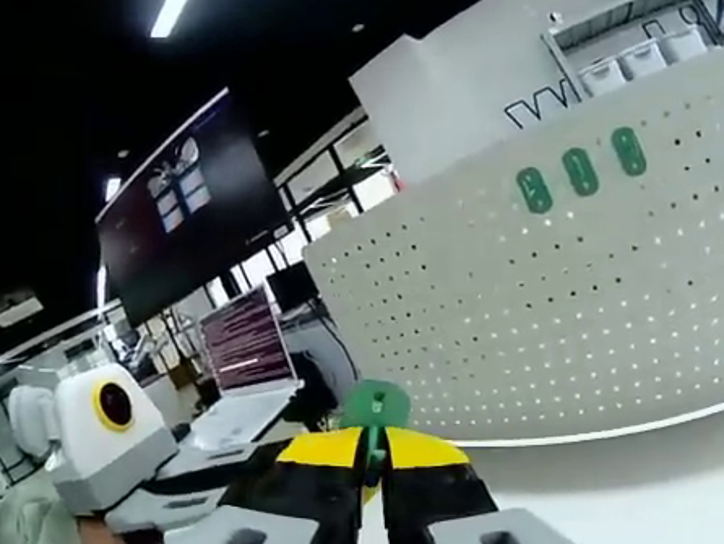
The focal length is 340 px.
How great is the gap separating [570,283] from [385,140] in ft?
9.39

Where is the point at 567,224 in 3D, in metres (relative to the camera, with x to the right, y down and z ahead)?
(0.194, -0.044, 0.282)

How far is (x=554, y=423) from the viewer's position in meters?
0.35

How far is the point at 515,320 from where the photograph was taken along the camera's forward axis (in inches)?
13.73

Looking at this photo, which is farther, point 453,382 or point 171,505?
point 453,382

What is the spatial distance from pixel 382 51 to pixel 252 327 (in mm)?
2824

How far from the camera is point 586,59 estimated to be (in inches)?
70.61

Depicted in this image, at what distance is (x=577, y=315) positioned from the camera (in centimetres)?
30.3

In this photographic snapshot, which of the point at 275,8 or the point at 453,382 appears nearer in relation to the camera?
the point at 453,382

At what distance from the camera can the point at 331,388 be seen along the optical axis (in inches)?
109.36

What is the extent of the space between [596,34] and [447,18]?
1302mm

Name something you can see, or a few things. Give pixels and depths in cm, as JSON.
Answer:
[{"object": "green hook assembly", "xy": [377, 403], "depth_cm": 12.6}, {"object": "green bases", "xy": [580, 171], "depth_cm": 25.6}, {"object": "wall screen", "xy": [184, 202], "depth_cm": 68.7}, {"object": "laptop", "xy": [255, 356], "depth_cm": 79.5}]

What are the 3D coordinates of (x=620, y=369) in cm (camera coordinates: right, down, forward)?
(27.9, 10.7, 28.3)

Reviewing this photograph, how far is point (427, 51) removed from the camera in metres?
2.51

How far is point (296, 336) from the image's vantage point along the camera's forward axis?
9.330 ft

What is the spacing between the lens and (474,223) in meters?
0.34

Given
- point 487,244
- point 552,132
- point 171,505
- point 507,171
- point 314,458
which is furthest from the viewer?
point 487,244

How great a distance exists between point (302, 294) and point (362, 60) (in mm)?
2192
